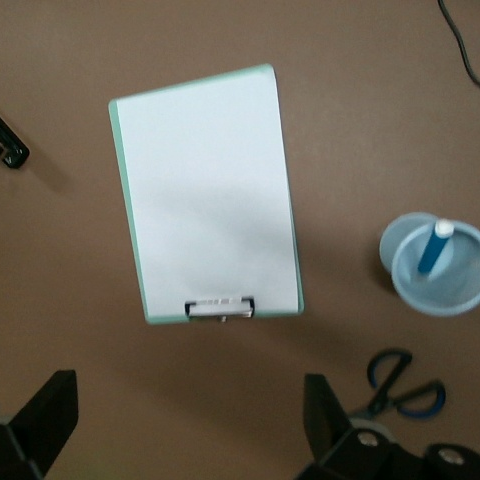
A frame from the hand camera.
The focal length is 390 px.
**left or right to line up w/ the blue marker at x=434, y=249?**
right

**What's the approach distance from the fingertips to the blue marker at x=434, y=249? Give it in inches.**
7.9 inches

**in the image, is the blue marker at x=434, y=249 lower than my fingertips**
no

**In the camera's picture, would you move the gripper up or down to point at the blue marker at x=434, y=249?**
up

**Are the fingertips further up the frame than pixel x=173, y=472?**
yes

